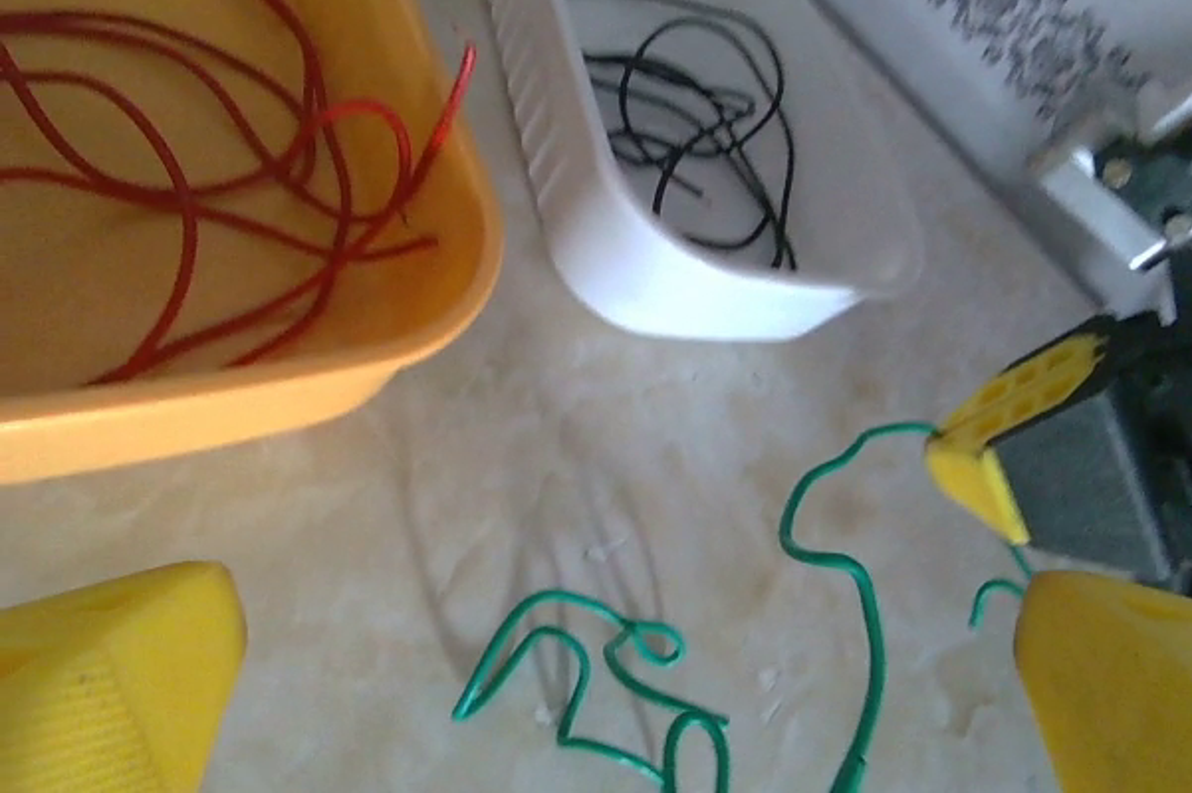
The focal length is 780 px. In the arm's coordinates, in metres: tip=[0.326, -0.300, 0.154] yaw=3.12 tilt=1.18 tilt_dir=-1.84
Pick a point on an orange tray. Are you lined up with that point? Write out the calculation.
Orange tray: pixel (237, 407)
Where the gripper would land if it went straight down: (336, 758)
Offset right in the image: about -0.048 m
Offset up in the image: about 0.058 m
Image right, in the arm's axes = (cos(yaw), sin(yaw)) = (cos(3.12), sin(3.12)) = (-1.000, 0.022)
Image up, in the arm's axes = (-sin(yaw), cos(yaw)) = (-0.022, -1.000)
Move = offset right * image right + offset up * image up = -0.048 * (-1.000, 0.022) + 0.058 * (-0.022, -1.000) = (0.047, -0.059) m
New position = tip + move = (0.326, -0.300) + (0.047, -0.059) = (0.373, -0.359) m
Distance to move = sqrt(0.047^2 + (-0.059)^2) = 0.075 m
Lined up (within 0.02 m)? 0.075 >= 0.02, so no
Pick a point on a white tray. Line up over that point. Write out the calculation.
White tray: pixel (675, 268)
Where the gripper would land if it went straight down: (336, 758)
Offset right in the image: about 0.062 m
Offset up in the image: about 0.140 m
Image right, in the arm's axes = (cos(yaw), sin(yaw)) = (cos(3.12), sin(3.12)) = (-1.000, 0.022)
Image up, in the arm's axes = (-sin(yaw), cos(yaw)) = (-0.022, -1.000)
Move = offset right * image right + offset up * image up = 0.062 * (-1.000, 0.022) + 0.140 * (-0.022, -1.000) = (-0.065, -0.139) m
New position = tip + move = (0.326, -0.300) + (-0.065, -0.139) = (0.261, -0.439) m
Distance to move = sqrt((-0.065)^2 + (-0.139)^2) = 0.153 m
Lined up before moving (within 0.02 m)? 0.153 >= 0.02, so no
